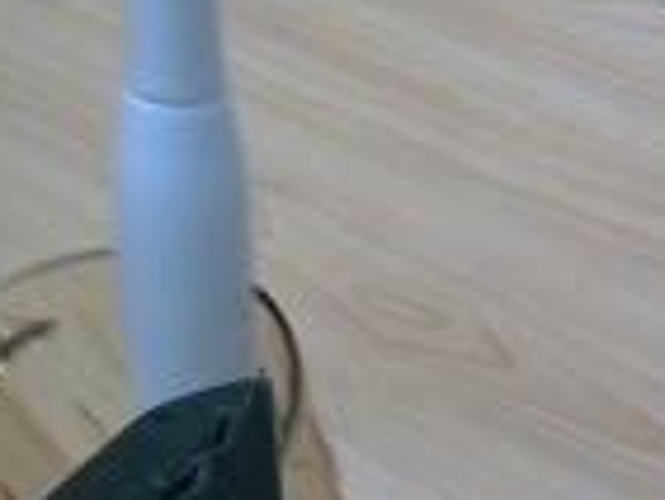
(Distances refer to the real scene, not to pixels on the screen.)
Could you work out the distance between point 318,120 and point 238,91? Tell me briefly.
~36 mm

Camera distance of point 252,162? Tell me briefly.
About 382 mm from the camera.

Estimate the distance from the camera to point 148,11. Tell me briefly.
Estimated at 169 mm.

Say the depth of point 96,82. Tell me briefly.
426 mm or so.

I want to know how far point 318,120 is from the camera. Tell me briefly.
Its depth is about 392 mm.

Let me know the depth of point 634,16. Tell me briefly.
The camera is 404 mm from point 634,16.

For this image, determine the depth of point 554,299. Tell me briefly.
318 mm from the camera.

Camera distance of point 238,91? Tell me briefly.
Depth: 410 mm.

